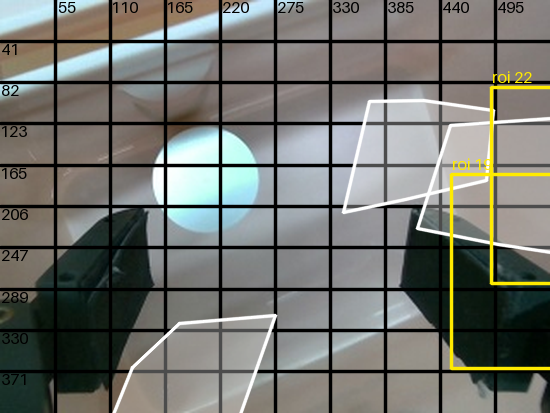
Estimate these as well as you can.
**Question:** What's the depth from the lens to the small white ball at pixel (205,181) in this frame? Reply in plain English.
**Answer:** 13.7 centimetres, roughly.

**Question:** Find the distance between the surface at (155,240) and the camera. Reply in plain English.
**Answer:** 18.9 centimetres from the camera.

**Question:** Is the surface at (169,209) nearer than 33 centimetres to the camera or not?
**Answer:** yes

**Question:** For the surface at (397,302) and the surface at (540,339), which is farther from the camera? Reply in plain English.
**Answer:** It would be the surface at (397,302).

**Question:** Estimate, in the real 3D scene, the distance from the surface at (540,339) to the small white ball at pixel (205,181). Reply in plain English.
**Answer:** Around 10.4 centimetres, point to point.

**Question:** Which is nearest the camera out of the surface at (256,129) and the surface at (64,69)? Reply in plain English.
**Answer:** The surface at (64,69) is nearer the lens.

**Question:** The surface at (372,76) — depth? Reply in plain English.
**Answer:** The camera is 20.7 centimetres from the surface at (372,76).

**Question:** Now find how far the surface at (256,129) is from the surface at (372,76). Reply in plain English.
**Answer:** Around 7.0 centimetres.

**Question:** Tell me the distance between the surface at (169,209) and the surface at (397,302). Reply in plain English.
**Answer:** Roughly 15.4 centimetres in a straight line.

